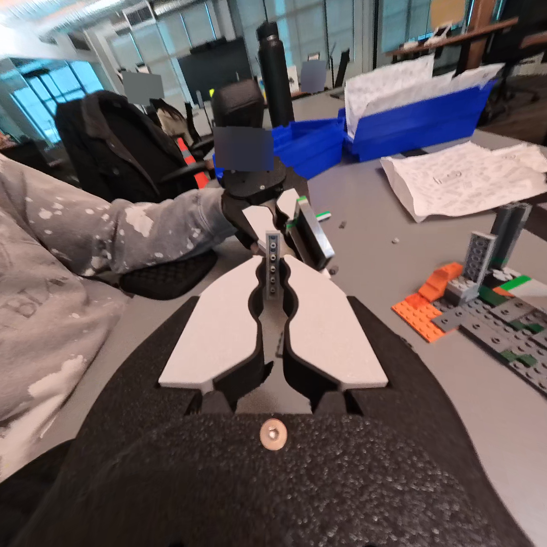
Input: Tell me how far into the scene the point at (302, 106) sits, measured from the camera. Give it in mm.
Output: 1352
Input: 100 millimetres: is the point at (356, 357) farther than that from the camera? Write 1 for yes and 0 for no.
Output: 0
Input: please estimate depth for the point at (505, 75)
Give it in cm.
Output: 276.2
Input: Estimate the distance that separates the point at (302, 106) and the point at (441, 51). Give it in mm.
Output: 2301
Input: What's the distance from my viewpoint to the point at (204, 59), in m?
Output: 4.593
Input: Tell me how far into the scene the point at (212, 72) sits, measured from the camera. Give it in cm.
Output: 465.8
